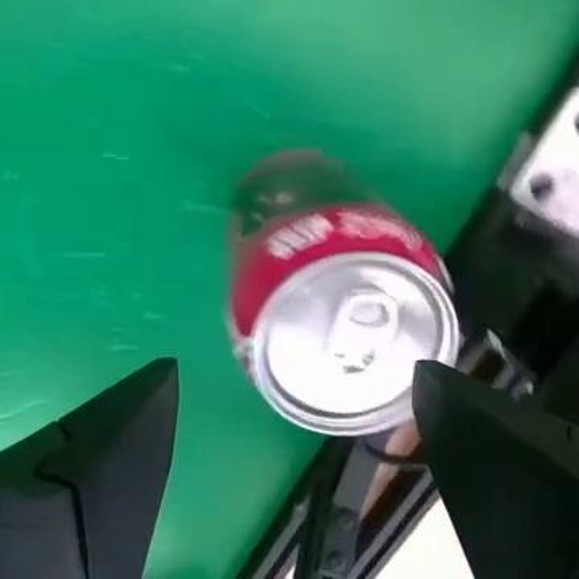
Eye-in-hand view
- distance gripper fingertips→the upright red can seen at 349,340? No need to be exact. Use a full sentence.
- From the fingertips, the distance to the upright red can seen at 349,340 comes to 19 millimetres.
